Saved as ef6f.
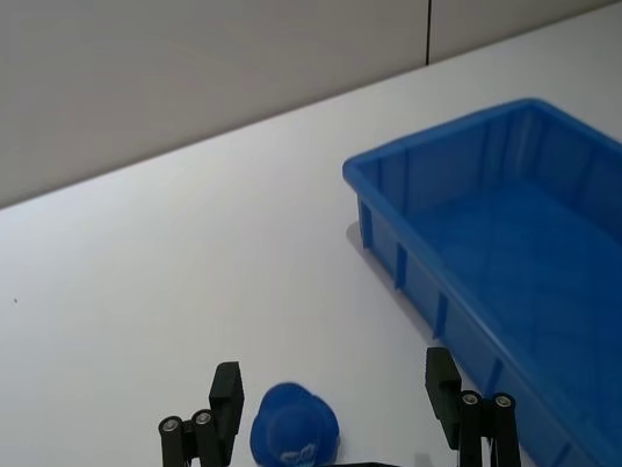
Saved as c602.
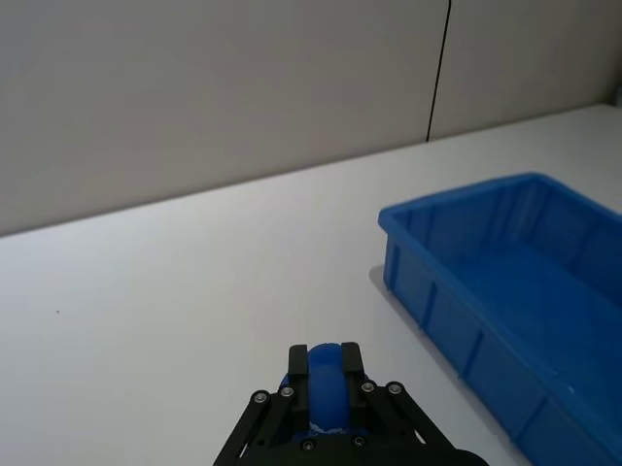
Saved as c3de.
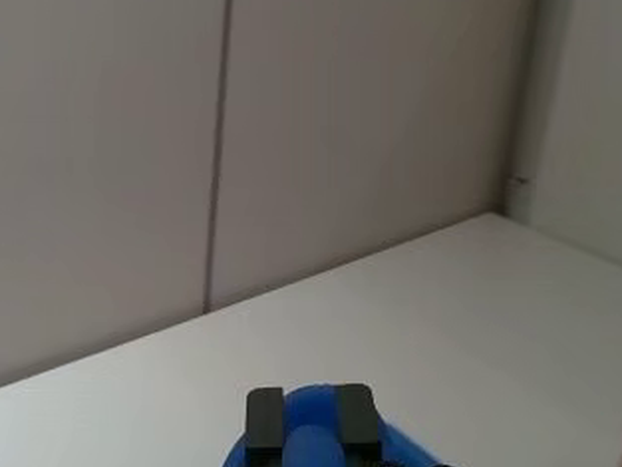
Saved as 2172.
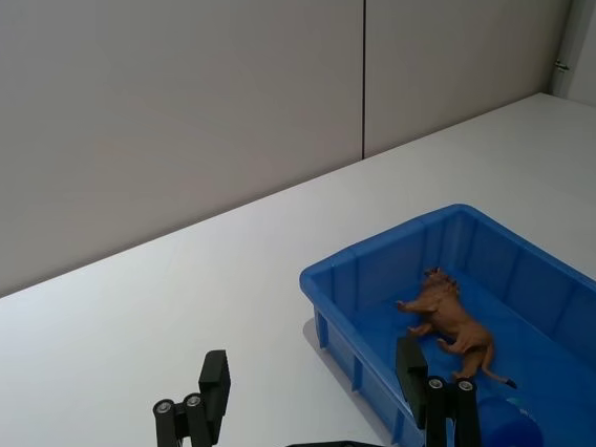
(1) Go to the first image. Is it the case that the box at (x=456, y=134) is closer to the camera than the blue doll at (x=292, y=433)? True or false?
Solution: False.
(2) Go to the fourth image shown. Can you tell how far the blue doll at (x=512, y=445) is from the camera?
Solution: 0.241m.
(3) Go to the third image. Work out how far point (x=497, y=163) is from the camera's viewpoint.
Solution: 0.924m.
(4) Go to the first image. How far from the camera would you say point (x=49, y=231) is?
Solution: 0.414m.
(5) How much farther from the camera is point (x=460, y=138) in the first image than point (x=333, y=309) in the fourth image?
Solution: 0.057m.
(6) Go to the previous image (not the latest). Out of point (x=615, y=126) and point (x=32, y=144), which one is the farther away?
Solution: Point (x=615, y=126).
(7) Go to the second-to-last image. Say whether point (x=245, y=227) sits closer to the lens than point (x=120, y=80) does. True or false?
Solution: False.
